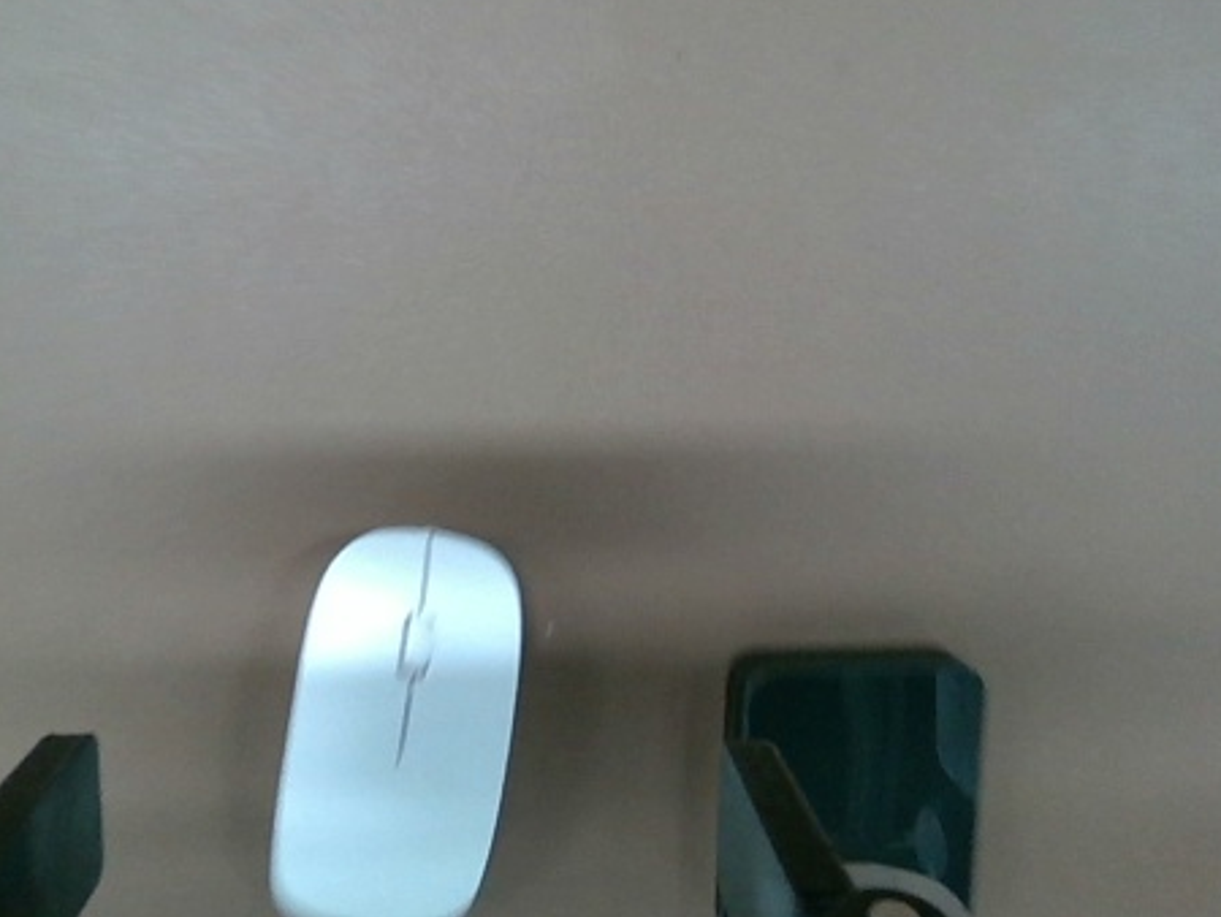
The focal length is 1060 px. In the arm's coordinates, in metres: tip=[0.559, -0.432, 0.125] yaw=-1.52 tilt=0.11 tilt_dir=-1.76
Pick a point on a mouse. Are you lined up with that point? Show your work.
Mouse: pixel (411, 647)
Going straight down, the gripper lands at: (391, 546)
Offset right in the picture ≈ 0.004 m
Offset up in the picture ≈ -0.025 m
Picture right, in the arm's axes = (cos(yaw), sin(yaw)) = (cos(-1.52), sin(-1.52)) = (0.051, -0.999)
Picture up, in the arm's axes = (-sin(yaw), cos(yaw)) = (0.999, 0.051)
Move = offset right · picture right + offset up · picture up = 0.004 · (0.051, -0.999) + (-0.025) · (0.999, 0.051) = (-0.025, -0.005) m
Target = tip + move = (0.559, -0.432) + (-0.025, -0.005) = (0.534, -0.437) m
Distance to move = √((-0.025)² + (-0.005)²) = 0.025 m
Lined up (within 0.02 m)? 0.025 ≥ 0.02, so no
